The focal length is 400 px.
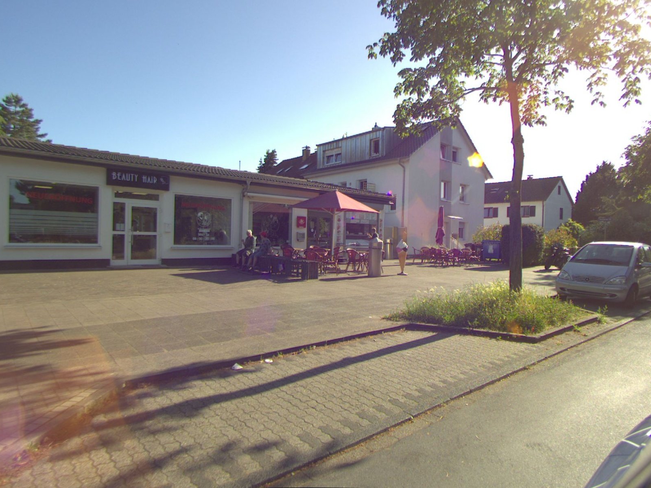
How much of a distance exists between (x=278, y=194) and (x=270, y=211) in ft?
11.1

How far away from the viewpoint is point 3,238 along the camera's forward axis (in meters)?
13.5

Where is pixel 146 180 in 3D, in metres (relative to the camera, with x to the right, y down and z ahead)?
(-6.01, -2.04, 13.30)

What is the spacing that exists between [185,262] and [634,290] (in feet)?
43.5

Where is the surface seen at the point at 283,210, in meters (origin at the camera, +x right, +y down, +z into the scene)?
(-1.94, -1.52, 18.73)

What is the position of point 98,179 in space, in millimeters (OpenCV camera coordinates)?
(-7190, -1960, 12516)

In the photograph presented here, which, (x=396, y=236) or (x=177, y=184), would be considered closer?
(x=177, y=184)

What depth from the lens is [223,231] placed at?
16506 millimetres

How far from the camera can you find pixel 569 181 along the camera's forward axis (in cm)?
4927

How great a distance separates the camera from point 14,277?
9.85m

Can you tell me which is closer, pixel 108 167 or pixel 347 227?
pixel 108 167

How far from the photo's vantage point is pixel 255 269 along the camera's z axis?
14.0 m

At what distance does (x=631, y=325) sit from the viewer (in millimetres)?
7890

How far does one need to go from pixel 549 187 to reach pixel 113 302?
164ft

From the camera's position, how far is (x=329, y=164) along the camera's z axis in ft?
107

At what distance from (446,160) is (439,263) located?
1150 cm

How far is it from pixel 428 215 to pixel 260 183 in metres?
15.1

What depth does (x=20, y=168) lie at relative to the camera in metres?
11.2

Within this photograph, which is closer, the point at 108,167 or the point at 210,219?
the point at 108,167

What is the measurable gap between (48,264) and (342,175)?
73.8 ft

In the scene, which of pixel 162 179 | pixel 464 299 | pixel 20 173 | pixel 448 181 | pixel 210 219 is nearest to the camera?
pixel 464 299

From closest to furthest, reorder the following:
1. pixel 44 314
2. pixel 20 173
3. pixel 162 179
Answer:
1. pixel 44 314
2. pixel 20 173
3. pixel 162 179

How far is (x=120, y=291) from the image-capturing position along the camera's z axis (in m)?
8.83
